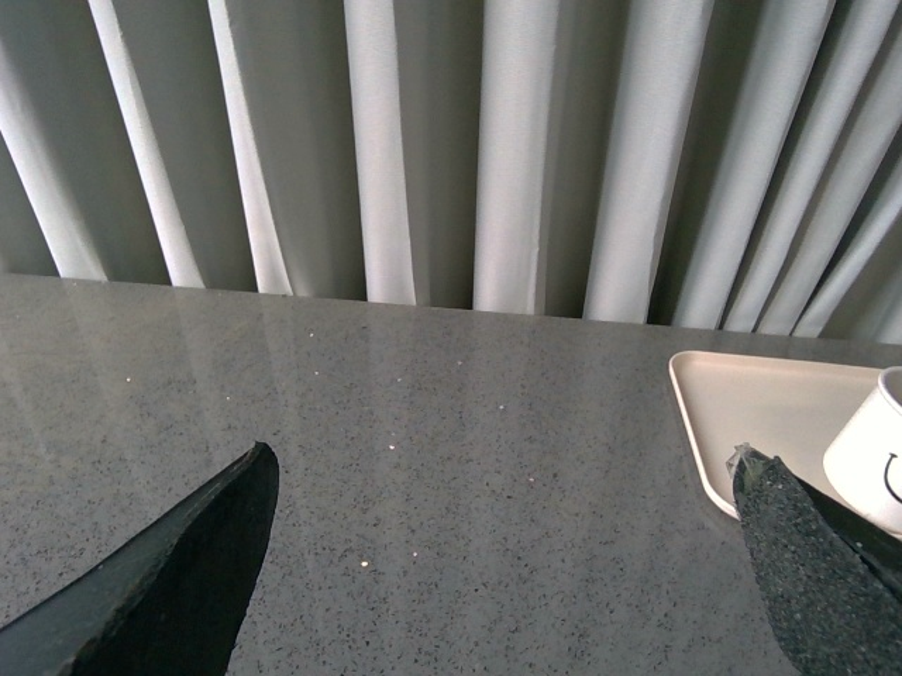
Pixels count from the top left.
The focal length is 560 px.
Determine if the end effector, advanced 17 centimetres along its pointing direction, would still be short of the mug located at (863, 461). yes
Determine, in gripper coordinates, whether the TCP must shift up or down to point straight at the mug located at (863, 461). down
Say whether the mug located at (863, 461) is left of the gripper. no
